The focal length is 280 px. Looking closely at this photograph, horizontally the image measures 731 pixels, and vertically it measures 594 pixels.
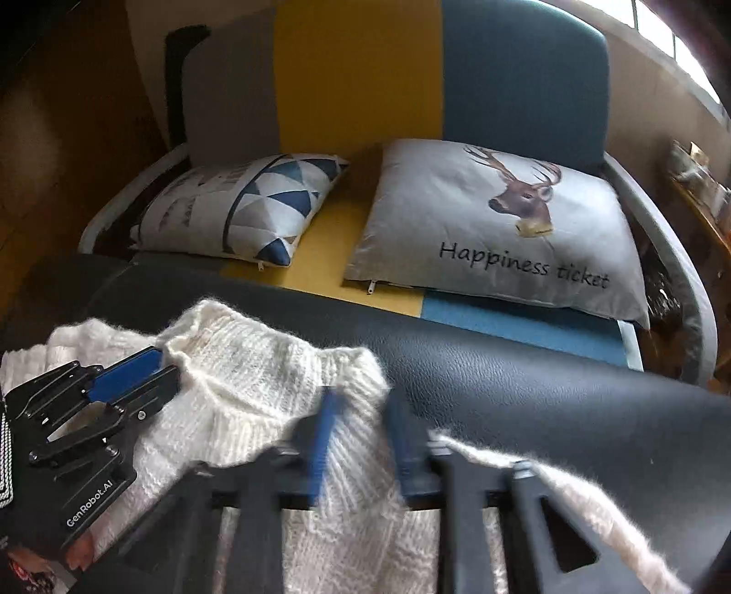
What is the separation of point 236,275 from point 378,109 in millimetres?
440

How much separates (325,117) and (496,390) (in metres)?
0.630

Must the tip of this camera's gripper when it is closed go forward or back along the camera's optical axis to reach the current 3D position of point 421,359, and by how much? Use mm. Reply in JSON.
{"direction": "forward", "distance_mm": 23}

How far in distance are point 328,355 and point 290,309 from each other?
0.186ft

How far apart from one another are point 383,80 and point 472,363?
572 mm

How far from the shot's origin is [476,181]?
36.4 centimetres

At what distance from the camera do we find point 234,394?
13.0cm

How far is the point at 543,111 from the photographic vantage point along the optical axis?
13.65 inches

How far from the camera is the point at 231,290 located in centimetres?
19.8

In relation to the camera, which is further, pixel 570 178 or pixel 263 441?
pixel 570 178

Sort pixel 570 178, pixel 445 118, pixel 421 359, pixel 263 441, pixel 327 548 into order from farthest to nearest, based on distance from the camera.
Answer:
pixel 445 118
pixel 570 178
pixel 421 359
pixel 263 441
pixel 327 548

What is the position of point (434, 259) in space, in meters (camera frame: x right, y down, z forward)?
(0.107, -0.088, 0.386)

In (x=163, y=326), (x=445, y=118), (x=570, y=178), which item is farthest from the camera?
(x=445, y=118)

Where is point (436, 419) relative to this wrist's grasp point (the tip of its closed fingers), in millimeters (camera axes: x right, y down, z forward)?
(37, 12, 1)

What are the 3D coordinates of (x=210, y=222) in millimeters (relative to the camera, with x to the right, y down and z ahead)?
(-274, -182, 447)

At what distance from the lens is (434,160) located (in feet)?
1.306

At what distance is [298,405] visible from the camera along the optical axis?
12.7 centimetres

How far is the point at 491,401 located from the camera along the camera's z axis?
0.132 m

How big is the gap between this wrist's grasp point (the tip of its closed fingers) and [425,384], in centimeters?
3.6

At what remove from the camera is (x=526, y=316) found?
0.372 metres

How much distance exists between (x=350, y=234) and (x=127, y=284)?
38.7 centimetres

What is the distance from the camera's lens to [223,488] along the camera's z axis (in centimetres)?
6.3

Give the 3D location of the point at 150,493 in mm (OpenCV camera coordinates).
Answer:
(-103, 85, 91)

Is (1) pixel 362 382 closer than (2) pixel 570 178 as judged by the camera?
Yes

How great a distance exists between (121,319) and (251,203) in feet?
1.053

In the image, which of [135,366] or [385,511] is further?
[135,366]

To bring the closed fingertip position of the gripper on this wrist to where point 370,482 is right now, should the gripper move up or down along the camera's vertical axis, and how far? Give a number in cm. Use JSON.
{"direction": "down", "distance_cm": 2.8}
